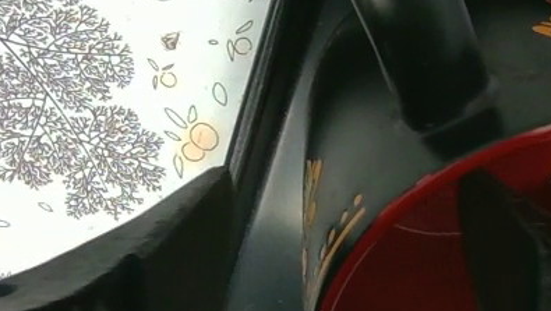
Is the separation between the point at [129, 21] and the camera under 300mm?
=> Yes
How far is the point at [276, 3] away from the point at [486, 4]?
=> About 60mm
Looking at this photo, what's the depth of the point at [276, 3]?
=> About 173mm
